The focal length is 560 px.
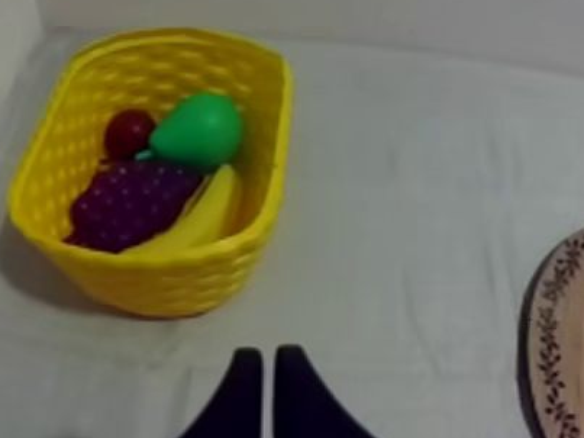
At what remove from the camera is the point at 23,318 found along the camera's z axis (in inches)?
16.64

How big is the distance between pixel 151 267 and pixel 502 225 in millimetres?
308

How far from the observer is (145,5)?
60.2 cm

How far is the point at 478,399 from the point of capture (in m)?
0.390

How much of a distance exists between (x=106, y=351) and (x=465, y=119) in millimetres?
407

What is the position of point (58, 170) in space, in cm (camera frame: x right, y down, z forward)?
(-18.1, -3.8, 40.9)

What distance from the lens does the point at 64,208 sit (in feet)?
1.361

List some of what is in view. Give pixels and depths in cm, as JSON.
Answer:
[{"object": "yellow basket", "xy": [234, 245], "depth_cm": 34.7}, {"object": "small red fruit", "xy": [126, 131], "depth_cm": 46.7}, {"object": "green pear", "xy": [200, 131], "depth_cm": 45.0}, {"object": "banana", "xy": [207, 212], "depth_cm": 41.7}]

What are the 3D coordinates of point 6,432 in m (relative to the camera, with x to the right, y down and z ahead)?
(-0.217, 0.166, 0.368)

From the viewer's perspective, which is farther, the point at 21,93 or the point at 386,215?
the point at 21,93

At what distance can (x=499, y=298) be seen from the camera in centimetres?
43.8

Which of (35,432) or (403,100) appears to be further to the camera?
(403,100)

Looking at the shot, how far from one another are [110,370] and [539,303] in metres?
0.346

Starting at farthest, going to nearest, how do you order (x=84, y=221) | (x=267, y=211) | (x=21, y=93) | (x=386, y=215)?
(x=21, y=93) > (x=386, y=215) > (x=84, y=221) > (x=267, y=211)

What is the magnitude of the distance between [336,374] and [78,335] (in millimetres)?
204

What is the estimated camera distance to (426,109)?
1.836 ft

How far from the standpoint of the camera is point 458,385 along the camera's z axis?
397 millimetres

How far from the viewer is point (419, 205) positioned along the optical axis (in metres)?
0.491
